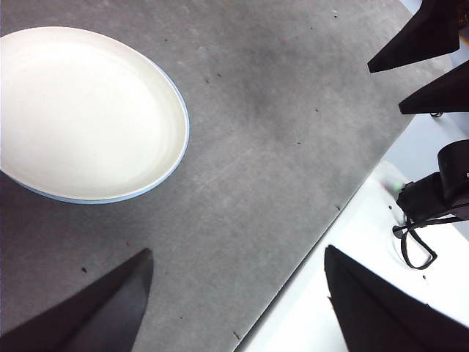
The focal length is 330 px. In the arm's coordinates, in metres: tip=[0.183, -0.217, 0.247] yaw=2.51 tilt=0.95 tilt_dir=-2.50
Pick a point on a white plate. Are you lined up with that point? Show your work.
White plate: pixel (84, 111)
Where the gripper would land if lowered straight down: (149, 327)
Error right in the picture ≈ -0.092 m
Error up in the picture ≈ 0.177 m
Picture right, in the arm's axes = (cos(yaw), sin(yaw)) = (cos(2.51), sin(2.51)) = (-0.807, 0.590)
Picture up, in the arm's axes = (-sin(yaw), cos(yaw)) = (-0.590, -0.807)
Move = error right × picture right + error up × picture up = -0.092 × (-0.807, 0.590) + 0.177 × (-0.590, -0.807) = (-0.030, -0.197) m
New position = tip + move = (0.183, -0.217) + (-0.030, -0.197) = (0.153, -0.414) m
Length of the move = √((-0.030)² + (-0.197)²) = 0.199 m
Lined up (within 0.02 m)? 0.199 ≥ 0.02, so no
